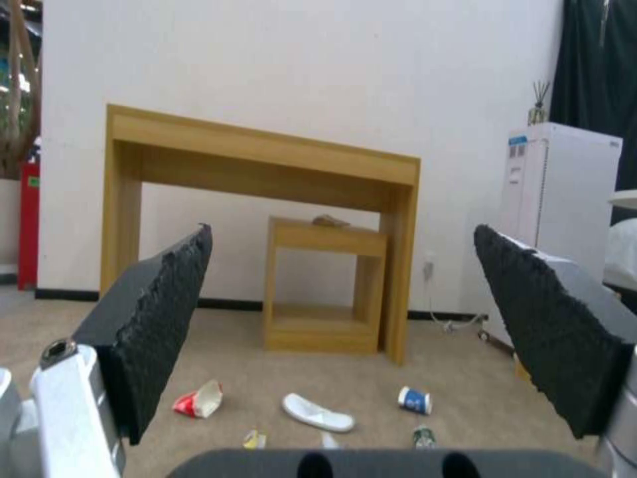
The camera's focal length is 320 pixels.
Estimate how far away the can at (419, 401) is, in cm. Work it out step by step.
Real size ≈ 11.9 cm
Edge pixels: (399, 395), (431, 405)
Size in the image = √((431 - 399)² + (405 - 395)²) = 34 px
Depth = focal length · real size / size in the image = 320 · 11.9 / 34 = 112.0 cm
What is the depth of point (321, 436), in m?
1.019
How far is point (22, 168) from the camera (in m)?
1.797
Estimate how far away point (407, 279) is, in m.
1.548
